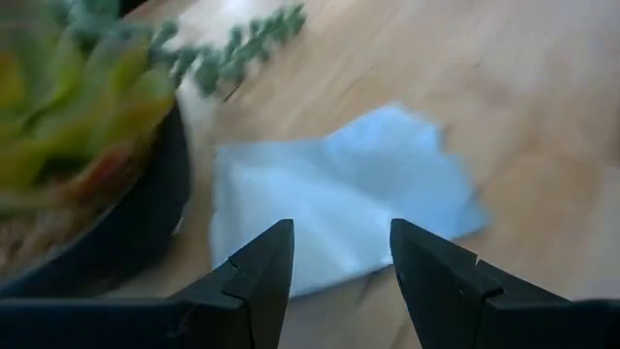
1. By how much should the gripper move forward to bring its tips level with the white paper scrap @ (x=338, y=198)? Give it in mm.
12mm
